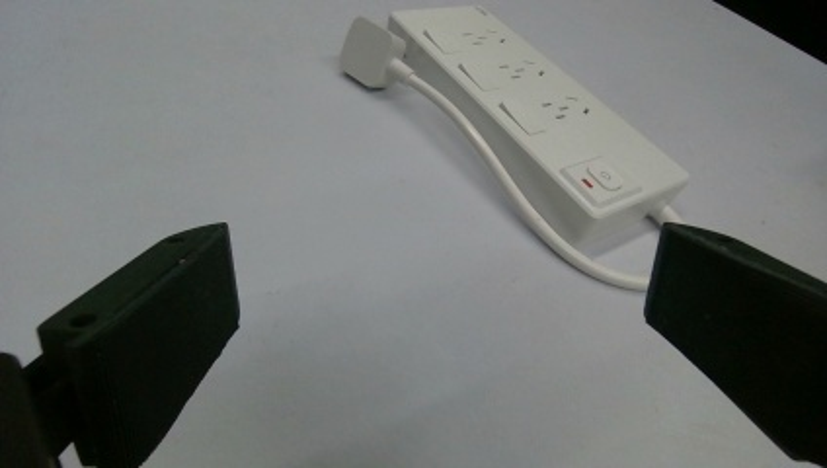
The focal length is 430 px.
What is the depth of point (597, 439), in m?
0.160
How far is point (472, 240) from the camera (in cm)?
21.2
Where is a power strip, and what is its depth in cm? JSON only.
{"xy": [595, 178], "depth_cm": 22.0}
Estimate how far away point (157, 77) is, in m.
0.247
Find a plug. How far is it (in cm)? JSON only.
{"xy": [375, 45], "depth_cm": 26.4}
